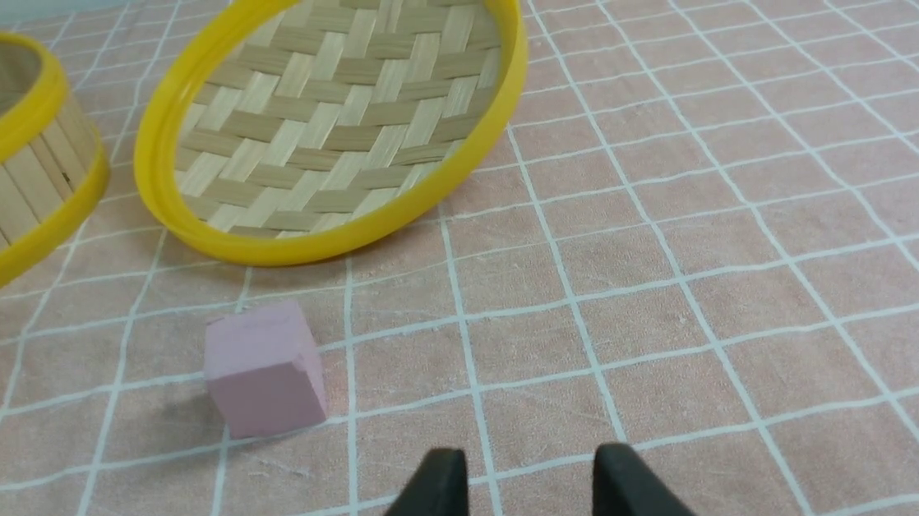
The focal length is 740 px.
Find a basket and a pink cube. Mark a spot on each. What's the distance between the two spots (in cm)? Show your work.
Basket: at (30, 153), depth ≈ 37.7 cm
Pink cube: at (260, 347), depth ≈ 26.9 cm
Offset in the image plane ≈ 17.6 cm
Depth offset = 37.7 - 26.9 = 10.8 cm
Straight-line distance = √(offset in the image plane² + depth offset²) = √(17.6² + 10.8²) = 20.6 cm
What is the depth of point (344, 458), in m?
0.272
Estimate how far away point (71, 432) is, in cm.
29.7
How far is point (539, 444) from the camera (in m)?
0.268
